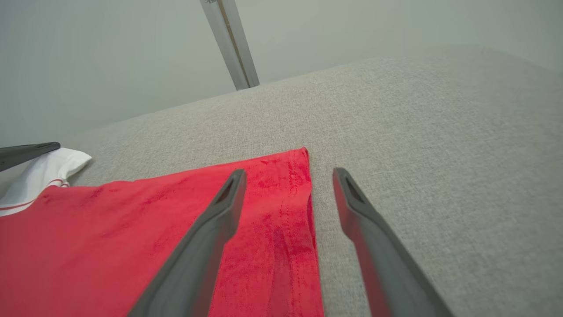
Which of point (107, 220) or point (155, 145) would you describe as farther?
point (155, 145)

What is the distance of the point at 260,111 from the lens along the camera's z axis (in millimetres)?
282

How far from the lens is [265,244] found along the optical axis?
142 millimetres

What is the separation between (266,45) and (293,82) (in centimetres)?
31.8

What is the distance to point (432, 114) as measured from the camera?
8.21 inches

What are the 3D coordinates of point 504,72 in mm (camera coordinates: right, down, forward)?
(264, -101, 242)

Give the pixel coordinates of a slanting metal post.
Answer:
(231,44)

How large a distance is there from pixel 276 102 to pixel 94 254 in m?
0.24

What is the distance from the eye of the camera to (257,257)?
13.8 cm

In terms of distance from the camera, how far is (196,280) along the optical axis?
0.06 m

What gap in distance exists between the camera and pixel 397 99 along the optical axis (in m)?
0.24

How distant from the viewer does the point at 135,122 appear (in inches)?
14.45

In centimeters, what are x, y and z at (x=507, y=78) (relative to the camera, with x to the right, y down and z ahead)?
(25.8, -9.0, 23.3)

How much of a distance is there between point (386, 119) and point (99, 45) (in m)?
0.72

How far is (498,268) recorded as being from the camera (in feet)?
0.37

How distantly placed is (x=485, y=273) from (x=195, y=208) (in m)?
0.19

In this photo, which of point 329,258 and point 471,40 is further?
point 471,40

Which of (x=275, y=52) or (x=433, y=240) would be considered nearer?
(x=433, y=240)
